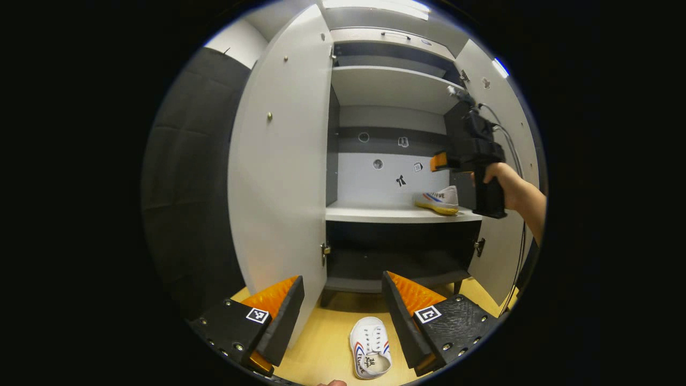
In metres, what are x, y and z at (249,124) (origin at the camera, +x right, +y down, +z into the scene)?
(-0.077, -0.068, 0.116)

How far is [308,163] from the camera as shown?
261 mm

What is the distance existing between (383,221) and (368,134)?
0.44 m

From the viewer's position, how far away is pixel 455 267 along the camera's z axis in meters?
0.39

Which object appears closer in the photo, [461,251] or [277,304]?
[277,304]

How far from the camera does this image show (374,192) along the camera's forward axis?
66.9cm

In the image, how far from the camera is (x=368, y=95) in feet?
1.75

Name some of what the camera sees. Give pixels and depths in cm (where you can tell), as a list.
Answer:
- floor (321, 343)
- open shoe cabinet (396, 214): 37.4 cm

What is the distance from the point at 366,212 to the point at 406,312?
0.34m

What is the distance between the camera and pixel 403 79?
0.40 metres

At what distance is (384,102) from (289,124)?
571mm

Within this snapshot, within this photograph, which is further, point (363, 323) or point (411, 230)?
point (411, 230)

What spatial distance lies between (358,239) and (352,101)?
0.61m

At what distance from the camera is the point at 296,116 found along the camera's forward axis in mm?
200

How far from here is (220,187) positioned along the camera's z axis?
0.85 metres

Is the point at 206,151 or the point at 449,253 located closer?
the point at 449,253

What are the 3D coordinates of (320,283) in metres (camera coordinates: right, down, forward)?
(-0.048, 0.219, 0.332)

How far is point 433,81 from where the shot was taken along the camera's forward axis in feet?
1.22
